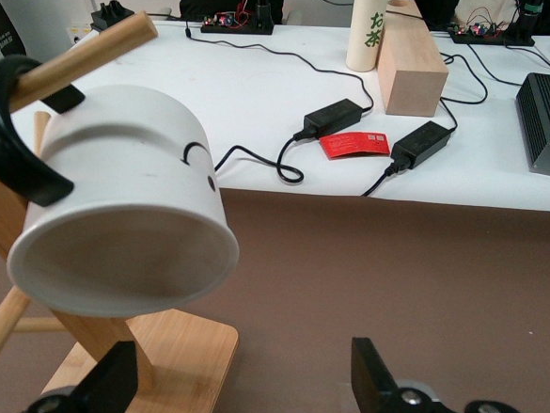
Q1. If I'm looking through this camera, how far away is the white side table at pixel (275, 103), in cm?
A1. Roughly 75.3 centimeters.

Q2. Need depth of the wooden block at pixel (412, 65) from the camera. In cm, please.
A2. Roughly 67.2 centimeters.

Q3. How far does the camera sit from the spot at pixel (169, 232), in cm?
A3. Roughly 17.4 centimeters.

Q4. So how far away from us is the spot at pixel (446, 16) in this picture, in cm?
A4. Roughly 134.7 centimeters.

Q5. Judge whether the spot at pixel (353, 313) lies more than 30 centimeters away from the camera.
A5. Yes.

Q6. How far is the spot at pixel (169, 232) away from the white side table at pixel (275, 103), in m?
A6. Roughly 0.624 meters.

